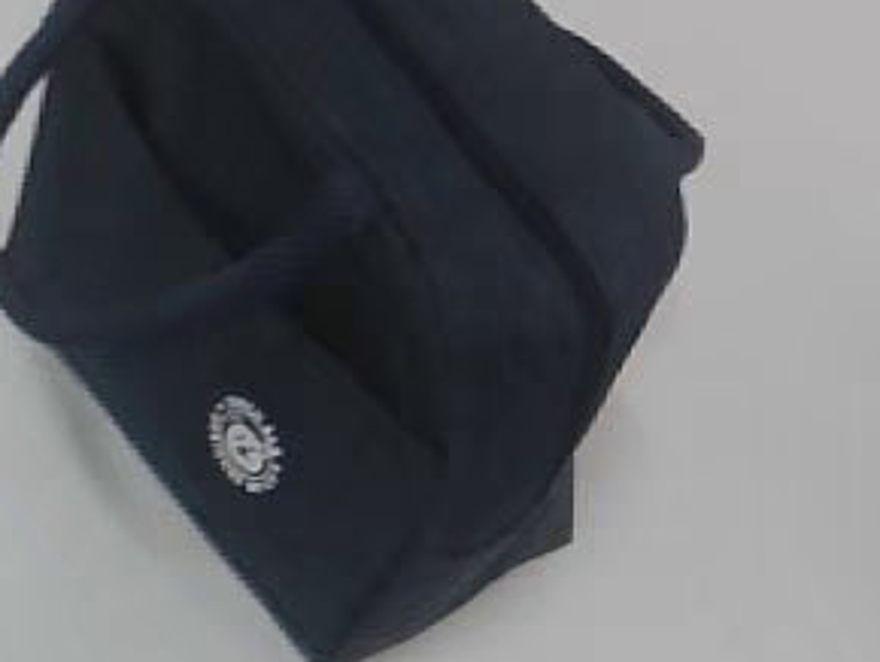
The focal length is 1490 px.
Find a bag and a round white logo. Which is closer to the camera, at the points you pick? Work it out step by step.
Bag: pixel (347, 232), depth ≈ 40.2 cm
Round white logo: pixel (247, 444), depth ≈ 48.8 cm
Comparison: 40.2 < 48.8
Closer: bag
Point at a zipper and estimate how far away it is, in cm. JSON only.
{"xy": [535, 217], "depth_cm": 40.7}
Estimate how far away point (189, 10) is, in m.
0.428
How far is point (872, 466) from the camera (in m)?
0.580
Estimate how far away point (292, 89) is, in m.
0.413
